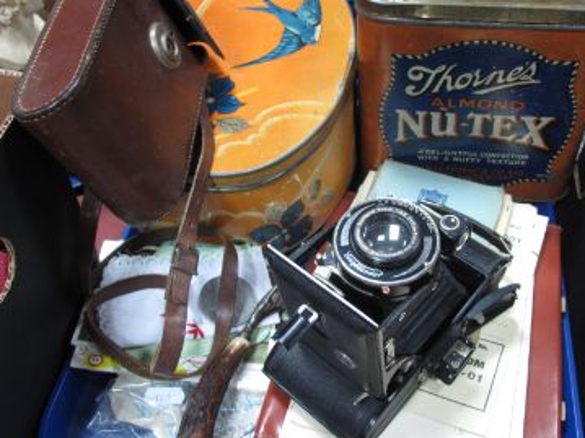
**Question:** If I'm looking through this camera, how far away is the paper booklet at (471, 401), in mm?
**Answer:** 618 millimeters.

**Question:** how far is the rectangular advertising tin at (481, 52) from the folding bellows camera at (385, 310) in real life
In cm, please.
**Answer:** 19.7 centimeters.

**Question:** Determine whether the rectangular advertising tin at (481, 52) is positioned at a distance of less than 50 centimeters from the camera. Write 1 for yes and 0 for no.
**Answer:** 0

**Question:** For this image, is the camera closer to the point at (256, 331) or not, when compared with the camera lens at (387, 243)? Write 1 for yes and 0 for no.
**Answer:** 0

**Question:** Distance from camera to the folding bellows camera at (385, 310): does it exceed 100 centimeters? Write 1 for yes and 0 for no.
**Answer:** 0

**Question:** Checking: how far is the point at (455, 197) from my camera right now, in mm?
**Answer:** 695 millimeters.

